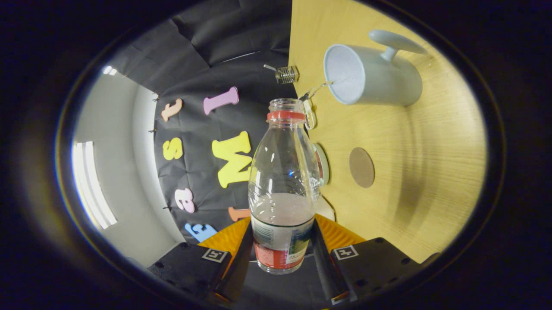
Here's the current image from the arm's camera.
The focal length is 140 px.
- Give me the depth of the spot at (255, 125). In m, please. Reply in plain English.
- In camera coordinates, the spot at (255, 125) has a depth of 0.851 metres.
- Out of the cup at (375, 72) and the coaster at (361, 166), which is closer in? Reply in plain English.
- When the cup at (375, 72) and the coaster at (361, 166) are compared by distance to the camera, the closer is the cup.
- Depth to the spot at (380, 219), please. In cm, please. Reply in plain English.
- The range from the camera to the spot at (380, 219) is 26.3 centimetres.
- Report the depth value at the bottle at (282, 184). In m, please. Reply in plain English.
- In camera coordinates, the bottle at (282, 184) has a depth of 0.098 metres.
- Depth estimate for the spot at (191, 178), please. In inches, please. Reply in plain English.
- Along the camera's viewing axis, the spot at (191, 178) is 37.5 inches out.
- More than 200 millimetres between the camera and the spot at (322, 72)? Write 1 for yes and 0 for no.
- 1
